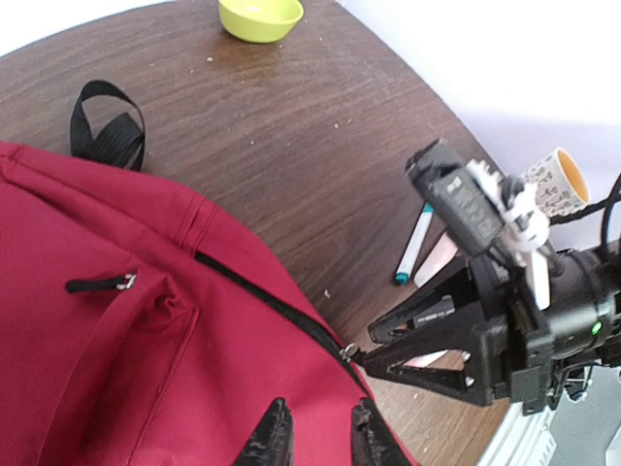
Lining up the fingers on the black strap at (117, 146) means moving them 0.15 m to the left and 0.07 m up.
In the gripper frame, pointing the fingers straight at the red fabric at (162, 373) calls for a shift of 0.10 m to the left and 0.05 m down.
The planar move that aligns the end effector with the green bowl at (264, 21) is 0.07 m to the left and 0.19 m up.
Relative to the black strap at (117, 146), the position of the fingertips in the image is lower.
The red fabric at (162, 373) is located 0.12 m from the end effector's fingertips.
